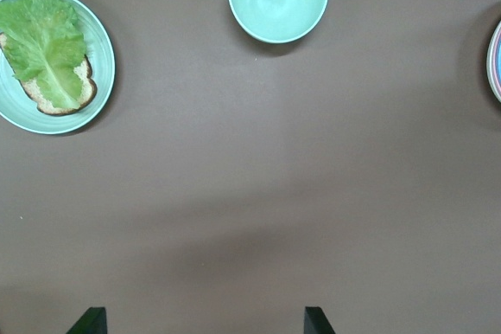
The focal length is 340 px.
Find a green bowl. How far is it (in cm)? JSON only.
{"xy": [277, 9], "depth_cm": 48.2}
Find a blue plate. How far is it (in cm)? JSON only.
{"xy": [3, 91], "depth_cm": 48.9}
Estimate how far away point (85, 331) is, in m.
0.129
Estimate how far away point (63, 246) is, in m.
0.546
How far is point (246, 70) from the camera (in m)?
0.508
